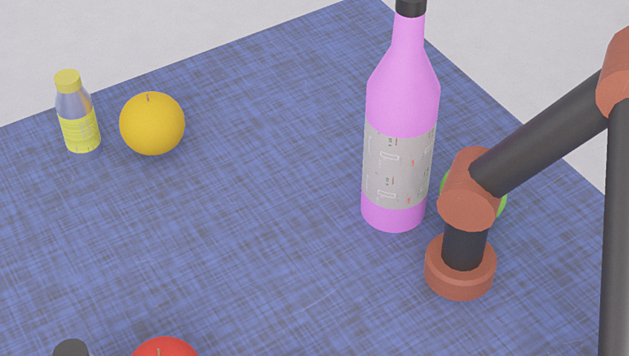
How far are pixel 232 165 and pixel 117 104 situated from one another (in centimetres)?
19.5

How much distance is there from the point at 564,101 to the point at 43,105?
5.835ft

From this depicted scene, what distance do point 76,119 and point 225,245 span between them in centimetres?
23.6

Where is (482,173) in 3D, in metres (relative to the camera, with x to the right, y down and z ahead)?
(0.159, -0.004, 0.853)

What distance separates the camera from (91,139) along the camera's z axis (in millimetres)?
1099

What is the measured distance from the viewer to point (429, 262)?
0.965 meters

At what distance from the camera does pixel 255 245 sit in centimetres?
102.5

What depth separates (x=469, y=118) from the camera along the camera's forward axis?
1171 mm

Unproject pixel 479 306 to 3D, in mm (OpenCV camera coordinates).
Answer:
(176, 137, 965)

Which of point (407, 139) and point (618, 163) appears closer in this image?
point (618, 163)

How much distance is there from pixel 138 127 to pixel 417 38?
1.241 ft

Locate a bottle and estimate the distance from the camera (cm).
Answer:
(76, 116), 106.5 cm

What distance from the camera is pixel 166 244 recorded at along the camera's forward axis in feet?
3.367

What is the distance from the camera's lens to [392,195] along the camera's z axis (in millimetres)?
992

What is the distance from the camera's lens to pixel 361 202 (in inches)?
41.30

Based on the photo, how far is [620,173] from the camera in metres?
0.713

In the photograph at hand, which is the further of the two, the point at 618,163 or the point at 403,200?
the point at 403,200

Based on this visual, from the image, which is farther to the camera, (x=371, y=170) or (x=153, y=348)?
(x=371, y=170)
